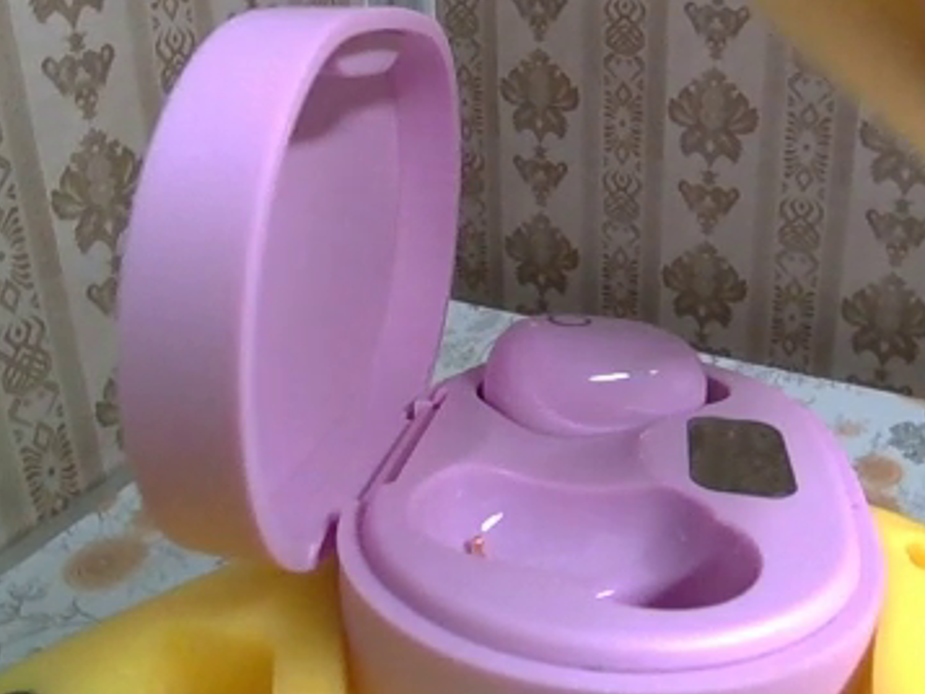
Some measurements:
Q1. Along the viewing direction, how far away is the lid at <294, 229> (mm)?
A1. around 80 mm

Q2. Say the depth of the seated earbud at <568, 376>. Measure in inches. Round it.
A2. around 4 in

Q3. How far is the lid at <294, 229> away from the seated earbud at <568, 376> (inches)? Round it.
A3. around 1 in

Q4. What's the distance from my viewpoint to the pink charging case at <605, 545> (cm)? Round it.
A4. around 7 cm

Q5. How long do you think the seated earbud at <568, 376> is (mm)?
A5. around 20 mm

